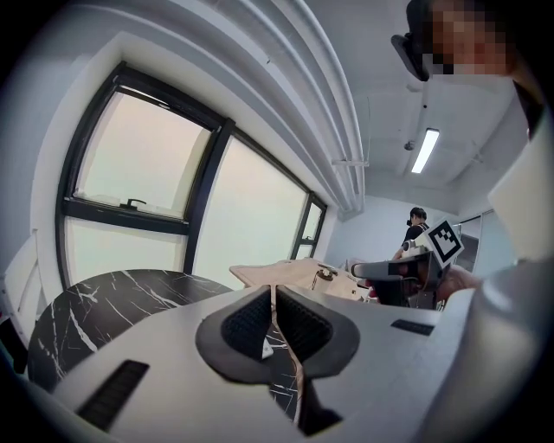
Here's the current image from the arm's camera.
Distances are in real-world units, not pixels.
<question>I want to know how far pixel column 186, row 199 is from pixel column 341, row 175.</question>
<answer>Somewhere around 1.863 metres.</answer>
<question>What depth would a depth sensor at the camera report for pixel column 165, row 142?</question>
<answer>I'd say 0.631 metres.</answer>
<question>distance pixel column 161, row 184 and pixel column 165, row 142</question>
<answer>The distance is about 0.286 metres.</answer>
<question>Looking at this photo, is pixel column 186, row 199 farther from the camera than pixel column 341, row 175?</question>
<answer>no</answer>
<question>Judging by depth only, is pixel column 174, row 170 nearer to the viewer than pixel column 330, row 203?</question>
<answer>yes</answer>
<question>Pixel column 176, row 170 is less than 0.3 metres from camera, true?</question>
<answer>no</answer>
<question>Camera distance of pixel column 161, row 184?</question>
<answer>Around 0.697 metres.</answer>
